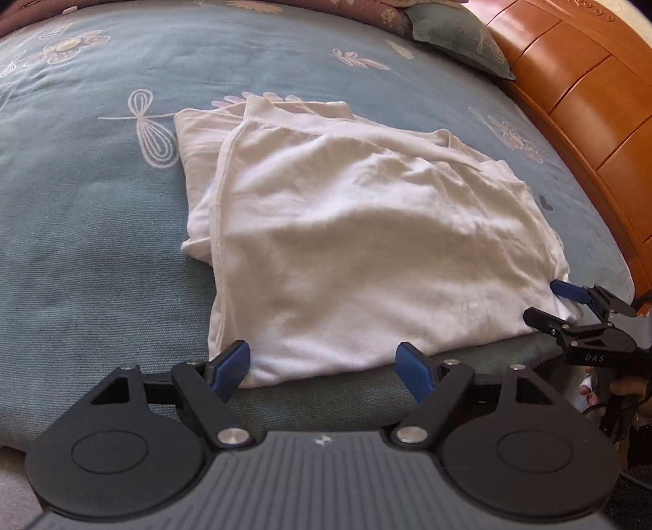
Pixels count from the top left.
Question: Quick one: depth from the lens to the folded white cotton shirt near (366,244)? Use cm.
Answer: 20.9 cm

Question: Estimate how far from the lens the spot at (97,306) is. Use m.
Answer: 0.143 m

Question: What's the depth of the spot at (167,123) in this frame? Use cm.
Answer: 22.6 cm

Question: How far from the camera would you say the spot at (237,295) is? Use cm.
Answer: 16.6 cm

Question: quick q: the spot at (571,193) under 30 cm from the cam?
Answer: no

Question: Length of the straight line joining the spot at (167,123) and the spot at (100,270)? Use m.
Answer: 0.154 m

